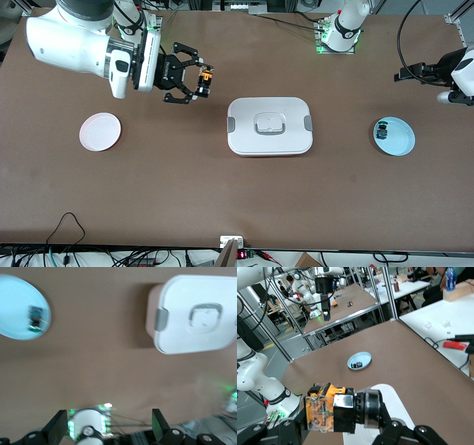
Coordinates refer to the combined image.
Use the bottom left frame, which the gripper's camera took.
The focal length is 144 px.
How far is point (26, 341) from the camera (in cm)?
49.5
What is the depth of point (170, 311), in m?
0.424
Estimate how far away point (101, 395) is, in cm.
68.0
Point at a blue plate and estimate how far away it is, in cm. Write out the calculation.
Pixel: (15, 307)
Opposite edges: (25, 281), (25, 339)
Apparent size = 339 - 281 = 58 px
Physical size ≈ 17.9 cm
Depth = focal length * physical size / apparent size = 144 * 17.9 / 58 = 44.4 cm
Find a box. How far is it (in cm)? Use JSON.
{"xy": [196, 315], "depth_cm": 45.3}
